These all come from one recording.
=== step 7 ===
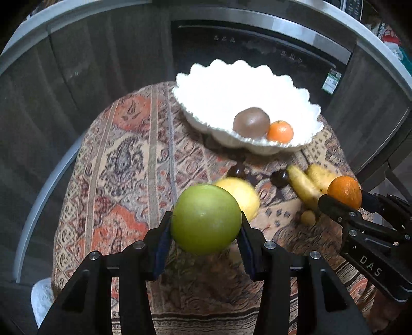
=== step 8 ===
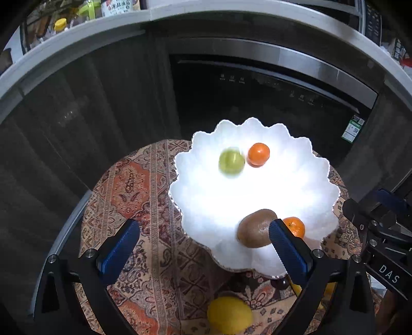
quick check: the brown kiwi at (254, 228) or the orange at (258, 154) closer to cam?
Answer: the brown kiwi
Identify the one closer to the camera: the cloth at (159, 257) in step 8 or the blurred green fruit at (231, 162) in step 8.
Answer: the cloth
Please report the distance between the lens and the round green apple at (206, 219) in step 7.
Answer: 9 centimetres
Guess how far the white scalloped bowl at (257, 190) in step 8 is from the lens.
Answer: 29 centimetres
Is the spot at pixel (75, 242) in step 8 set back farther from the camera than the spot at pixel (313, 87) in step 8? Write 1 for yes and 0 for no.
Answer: 1
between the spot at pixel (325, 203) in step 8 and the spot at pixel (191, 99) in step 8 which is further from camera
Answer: the spot at pixel (191, 99) in step 8
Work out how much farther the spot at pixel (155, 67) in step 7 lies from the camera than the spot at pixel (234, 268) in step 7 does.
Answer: 33 centimetres
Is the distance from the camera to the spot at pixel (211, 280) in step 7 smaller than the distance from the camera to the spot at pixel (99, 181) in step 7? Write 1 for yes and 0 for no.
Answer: 1
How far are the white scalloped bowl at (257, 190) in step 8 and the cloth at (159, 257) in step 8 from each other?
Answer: 21 centimetres
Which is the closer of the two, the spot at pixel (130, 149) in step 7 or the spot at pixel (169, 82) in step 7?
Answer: the spot at pixel (130, 149) in step 7
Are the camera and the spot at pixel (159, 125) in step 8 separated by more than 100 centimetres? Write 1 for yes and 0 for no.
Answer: 0
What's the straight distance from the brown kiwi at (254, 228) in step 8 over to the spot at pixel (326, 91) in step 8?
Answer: 37 centimetres
